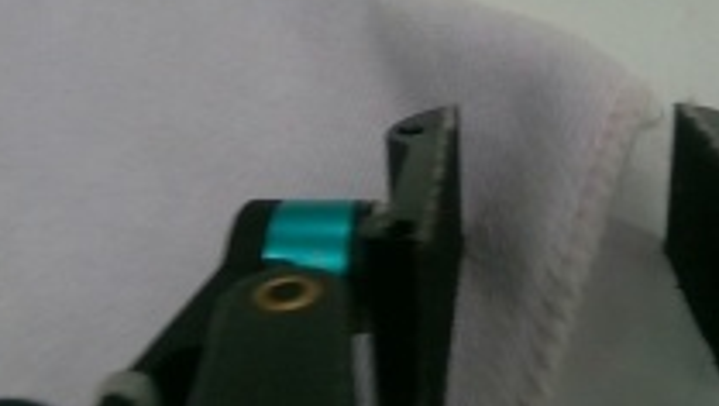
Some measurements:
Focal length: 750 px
So which is further, pixel (204, 132) or pixel (417, 32)?
A: pixel (204, 132)
B: pixel (417, 32)
Answer: A
In this picture, how far from the camera is pixel (380, 63)?
A: 65 millimetres
B: 113 millimetres
Answer: B
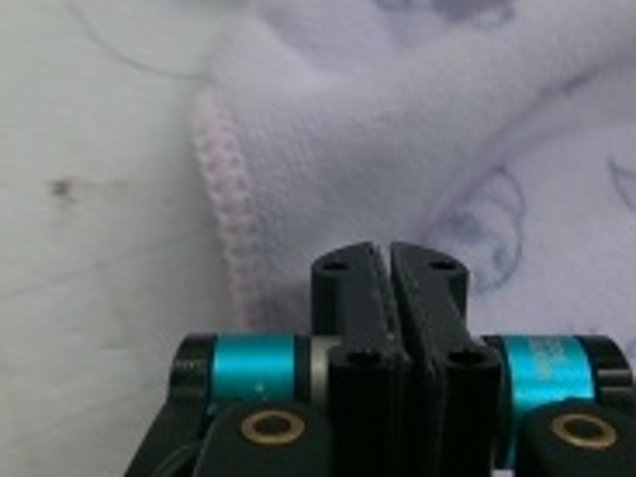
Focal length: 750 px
So which is further, pixel (1, 216) or pixel (254, 236)?
A: pixel (1, 216)
B: pixel (254, 236)
Answer: A
In this picture, how far from the camera is pixel (184, 326)?
A: 71 millimetres
B: 188 millimetres
C: 116 millimetres
D: 44 millimetres
Answer: C
